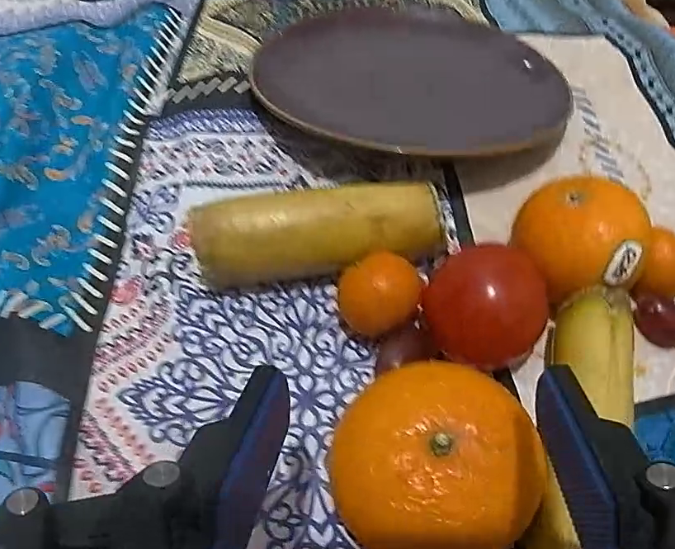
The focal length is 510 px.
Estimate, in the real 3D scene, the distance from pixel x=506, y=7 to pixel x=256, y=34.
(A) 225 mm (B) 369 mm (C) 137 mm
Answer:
A
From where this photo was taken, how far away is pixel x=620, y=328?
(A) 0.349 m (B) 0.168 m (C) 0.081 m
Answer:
B
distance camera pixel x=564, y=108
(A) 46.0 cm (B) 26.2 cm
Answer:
B
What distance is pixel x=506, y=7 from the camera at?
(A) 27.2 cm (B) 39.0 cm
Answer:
B
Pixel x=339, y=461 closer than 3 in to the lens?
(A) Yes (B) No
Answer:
B
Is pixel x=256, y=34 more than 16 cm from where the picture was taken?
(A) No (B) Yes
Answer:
B
